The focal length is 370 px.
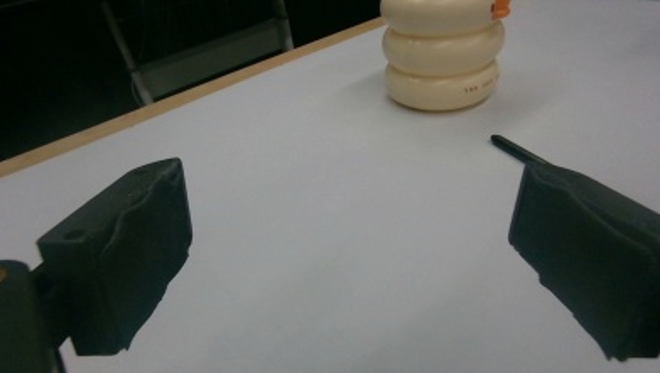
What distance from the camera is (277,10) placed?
6.033 feet

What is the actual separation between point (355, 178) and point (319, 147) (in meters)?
0.055

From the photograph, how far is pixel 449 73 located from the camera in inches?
11.97

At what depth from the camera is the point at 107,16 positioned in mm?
1410

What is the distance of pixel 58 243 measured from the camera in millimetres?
59

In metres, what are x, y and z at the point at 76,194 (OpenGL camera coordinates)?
(-0.216, -0.007, -0.307)

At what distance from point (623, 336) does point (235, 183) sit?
25.9 centimetres

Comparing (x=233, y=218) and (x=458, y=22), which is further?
(x=458, y=22)

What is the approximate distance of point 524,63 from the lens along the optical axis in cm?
39.4

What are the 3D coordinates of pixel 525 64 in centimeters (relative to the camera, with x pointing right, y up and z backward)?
(20.7, 12.9, -39.1)

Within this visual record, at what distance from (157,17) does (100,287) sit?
73.92 inches

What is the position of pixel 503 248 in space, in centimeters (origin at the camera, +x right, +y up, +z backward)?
(9.7, -3.5, -20.4)

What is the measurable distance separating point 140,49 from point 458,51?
1.712 meters

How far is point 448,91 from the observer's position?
312 mm

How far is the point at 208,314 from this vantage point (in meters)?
0.195

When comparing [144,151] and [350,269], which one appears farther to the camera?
[144,151]

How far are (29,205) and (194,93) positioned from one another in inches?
9.80

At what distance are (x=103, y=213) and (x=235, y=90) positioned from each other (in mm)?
402

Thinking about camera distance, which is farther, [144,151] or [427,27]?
[144,151]

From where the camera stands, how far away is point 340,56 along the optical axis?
490 millimetres

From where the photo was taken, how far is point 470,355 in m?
0.161

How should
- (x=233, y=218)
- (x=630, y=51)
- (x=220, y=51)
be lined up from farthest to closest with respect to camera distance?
1. (x=220, y=51)
2. (x=630, y=51)
3. (x=233, y=218)

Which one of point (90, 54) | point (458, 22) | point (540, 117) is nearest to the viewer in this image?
point (458, 22)
